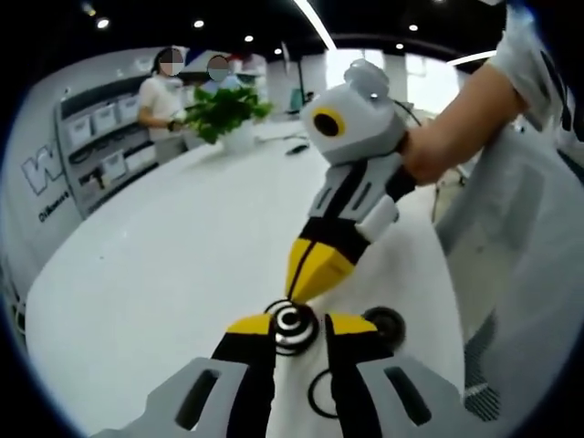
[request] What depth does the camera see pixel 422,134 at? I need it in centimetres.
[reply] 14.6 centimetres
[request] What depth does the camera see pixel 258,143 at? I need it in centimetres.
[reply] 84.3 centimetres
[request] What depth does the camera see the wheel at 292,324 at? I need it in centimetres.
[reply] 13.7 centimetres
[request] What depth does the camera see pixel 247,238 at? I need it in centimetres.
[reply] 26.4 centimetres
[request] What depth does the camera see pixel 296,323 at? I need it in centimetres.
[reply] 13.8 centimetres
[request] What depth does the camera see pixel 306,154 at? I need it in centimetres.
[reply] 57.8 centimetres
